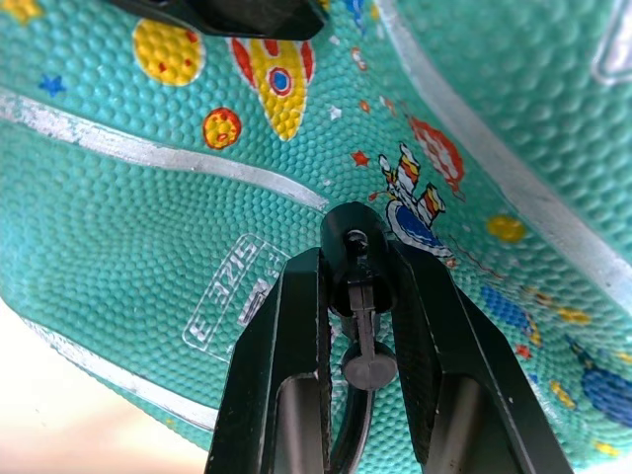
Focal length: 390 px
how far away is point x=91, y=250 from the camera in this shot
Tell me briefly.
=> Close to 3.5 inches.
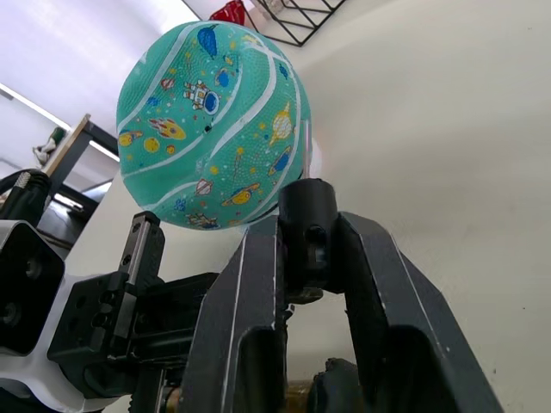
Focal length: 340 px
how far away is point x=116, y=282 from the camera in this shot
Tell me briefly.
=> Close to 5.9 inches.
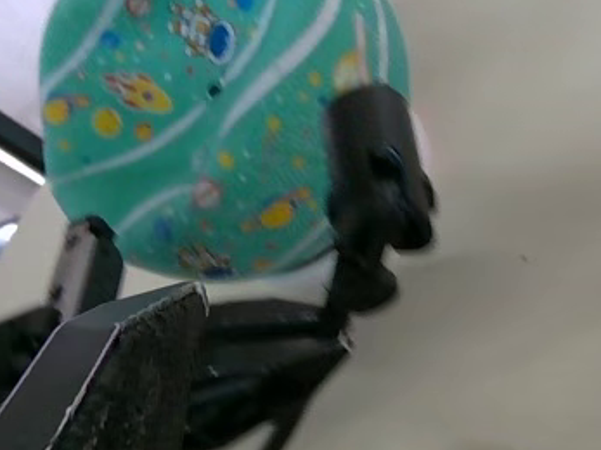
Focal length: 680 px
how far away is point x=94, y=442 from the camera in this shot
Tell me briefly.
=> Close to 2.7 inches.
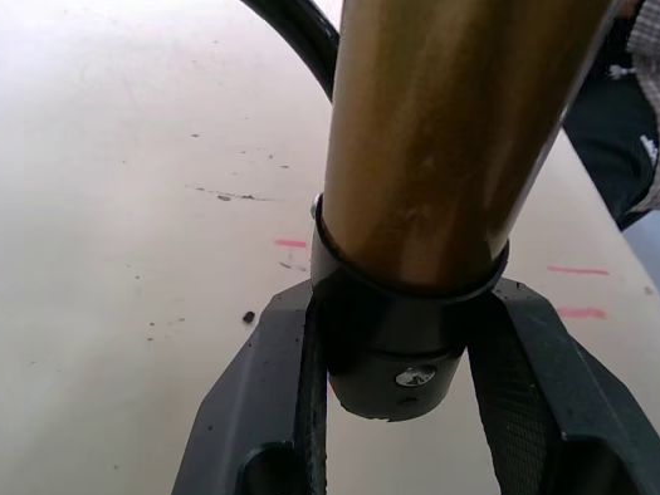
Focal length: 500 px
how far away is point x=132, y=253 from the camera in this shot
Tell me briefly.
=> Close to 5.4 inches.
